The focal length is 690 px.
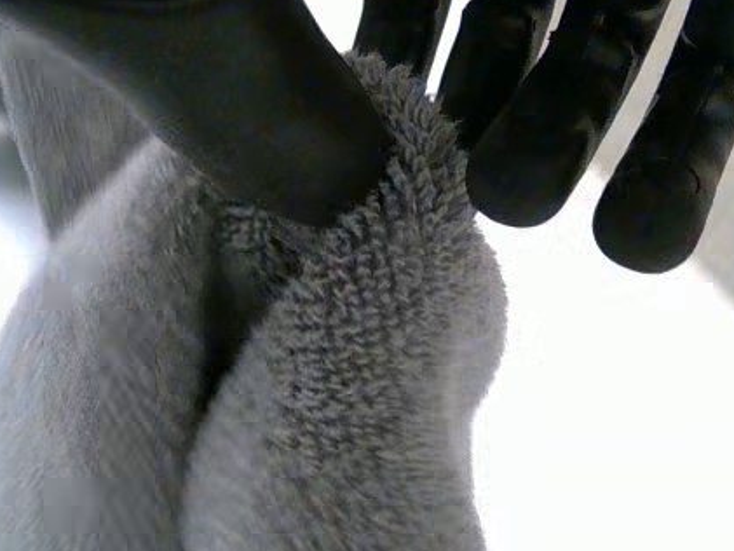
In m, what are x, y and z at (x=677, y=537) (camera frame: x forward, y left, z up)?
(0.368, -0.173, -0.147)

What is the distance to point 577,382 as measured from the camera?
1.460ft

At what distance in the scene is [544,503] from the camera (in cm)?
35.1

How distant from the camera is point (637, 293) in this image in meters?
0.594

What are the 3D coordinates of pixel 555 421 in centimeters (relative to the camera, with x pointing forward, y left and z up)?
(40.5, -11.3, -8.8)

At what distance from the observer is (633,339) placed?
526 mm

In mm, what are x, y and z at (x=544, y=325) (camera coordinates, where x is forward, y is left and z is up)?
(484, -128, -36)

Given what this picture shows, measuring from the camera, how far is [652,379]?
49.0cm

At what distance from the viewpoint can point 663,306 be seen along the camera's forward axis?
23.56 inches

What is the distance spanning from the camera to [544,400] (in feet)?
1.370

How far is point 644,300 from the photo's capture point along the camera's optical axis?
23.28 inches

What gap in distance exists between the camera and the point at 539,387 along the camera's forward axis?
0.425m
